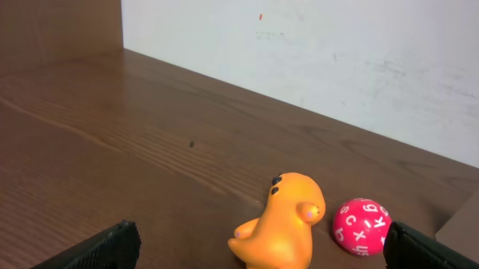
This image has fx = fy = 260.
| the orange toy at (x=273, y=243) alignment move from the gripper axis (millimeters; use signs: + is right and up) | (13, -101) |
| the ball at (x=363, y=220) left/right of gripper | right |
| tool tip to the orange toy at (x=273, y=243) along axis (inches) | 4 |
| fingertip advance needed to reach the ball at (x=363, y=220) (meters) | 0.15 |
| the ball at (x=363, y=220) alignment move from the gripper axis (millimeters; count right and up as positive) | (115, -127) |
